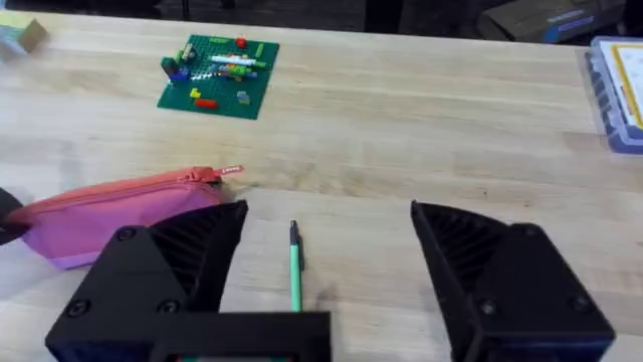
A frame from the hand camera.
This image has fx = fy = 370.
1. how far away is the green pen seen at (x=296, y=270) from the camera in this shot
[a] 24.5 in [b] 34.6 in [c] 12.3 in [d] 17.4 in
[d]
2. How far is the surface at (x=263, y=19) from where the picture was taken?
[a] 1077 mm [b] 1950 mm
[b]
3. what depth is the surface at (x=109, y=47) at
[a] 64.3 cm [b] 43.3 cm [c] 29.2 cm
[a]
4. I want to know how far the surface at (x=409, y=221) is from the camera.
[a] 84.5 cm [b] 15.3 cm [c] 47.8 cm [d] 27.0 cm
[c]
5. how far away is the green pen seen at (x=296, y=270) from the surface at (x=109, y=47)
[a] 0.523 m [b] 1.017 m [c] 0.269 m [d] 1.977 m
[a]
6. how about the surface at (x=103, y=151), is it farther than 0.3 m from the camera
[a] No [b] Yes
[b]
